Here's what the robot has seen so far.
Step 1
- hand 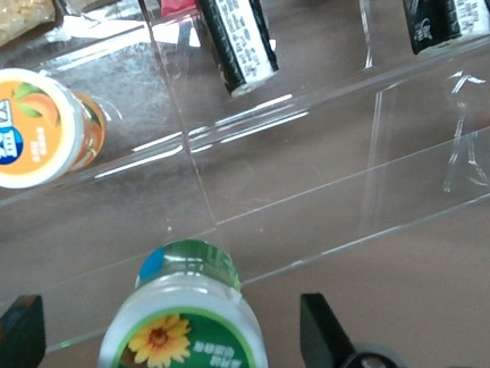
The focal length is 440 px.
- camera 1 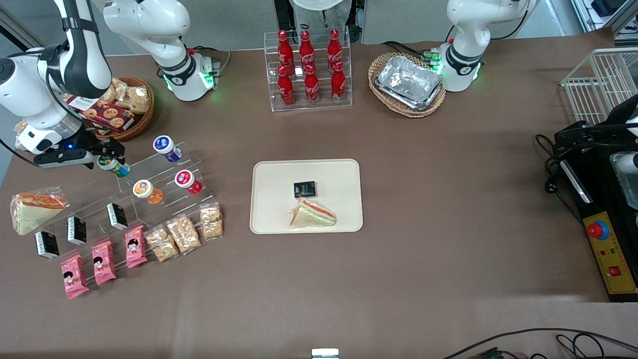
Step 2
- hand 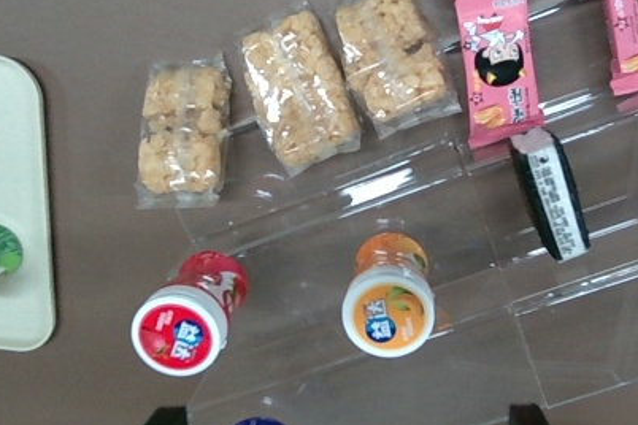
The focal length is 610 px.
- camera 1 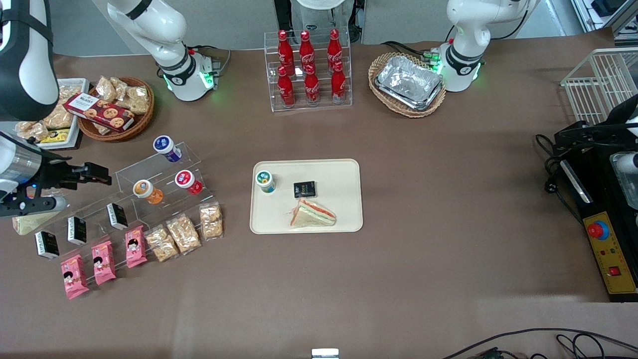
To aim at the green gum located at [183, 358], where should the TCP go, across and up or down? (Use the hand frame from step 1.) Move the gripper 0.1 inches right and 0.4 inches down.
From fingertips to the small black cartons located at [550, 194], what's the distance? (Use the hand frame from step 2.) Approximately 9.6 inches.
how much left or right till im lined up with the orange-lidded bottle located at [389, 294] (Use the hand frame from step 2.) For the orange-lidded bottle located at [389, 294]: 0.3 inches right.
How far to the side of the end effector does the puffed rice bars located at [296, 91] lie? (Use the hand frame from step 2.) It's 2.5 inches left.
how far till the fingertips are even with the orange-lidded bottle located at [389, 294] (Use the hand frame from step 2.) Roughly 7.9 inches.
